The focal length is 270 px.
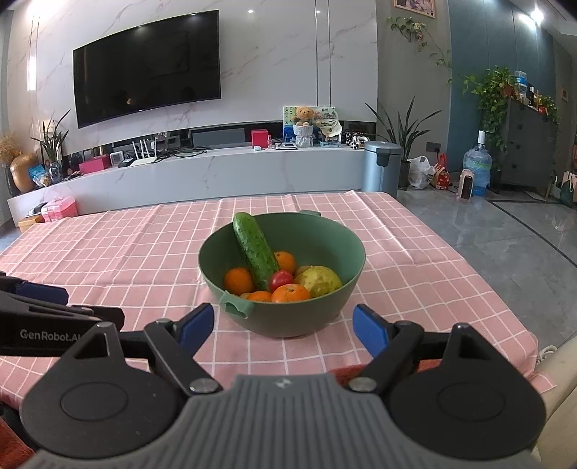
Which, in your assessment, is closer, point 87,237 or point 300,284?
point 300,284

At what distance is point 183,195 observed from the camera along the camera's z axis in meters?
1.80

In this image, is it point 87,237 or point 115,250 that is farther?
point 87,237

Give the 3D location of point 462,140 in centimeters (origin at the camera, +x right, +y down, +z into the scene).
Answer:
(170.7, -97.8, 203.9)

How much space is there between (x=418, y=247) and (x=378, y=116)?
71.73 inches

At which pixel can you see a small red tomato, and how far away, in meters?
(281,279), 0.299 meters

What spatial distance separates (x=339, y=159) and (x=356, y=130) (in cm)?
40.8

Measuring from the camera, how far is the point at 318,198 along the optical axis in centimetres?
67.8

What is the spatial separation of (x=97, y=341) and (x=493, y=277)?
1.40 metres

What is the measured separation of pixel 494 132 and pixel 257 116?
216.9 cm

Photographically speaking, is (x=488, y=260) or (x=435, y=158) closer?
(x=488, y=260)

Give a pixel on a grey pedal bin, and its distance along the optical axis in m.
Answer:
[381,166], 1.512 m

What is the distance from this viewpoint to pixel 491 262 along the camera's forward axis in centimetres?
108.3

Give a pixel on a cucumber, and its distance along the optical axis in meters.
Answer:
(255, 249), 0.338 meters

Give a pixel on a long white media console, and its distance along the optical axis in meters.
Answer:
[216,170], 1.754 meters

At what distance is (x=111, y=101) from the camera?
152.4 centimetres

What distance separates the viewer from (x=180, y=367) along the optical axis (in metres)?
0.06

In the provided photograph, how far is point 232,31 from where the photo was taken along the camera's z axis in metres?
1.49

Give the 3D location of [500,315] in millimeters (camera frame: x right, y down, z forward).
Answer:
(317, 106, 291)

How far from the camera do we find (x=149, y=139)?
179.1 cm

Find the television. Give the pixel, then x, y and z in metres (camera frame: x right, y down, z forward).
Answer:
[144, 65], at (-1.000, -1.276, 1.443)

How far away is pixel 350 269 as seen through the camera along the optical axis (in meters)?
0.33

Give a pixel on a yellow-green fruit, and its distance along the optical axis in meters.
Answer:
(323, 280), 0.291 meters
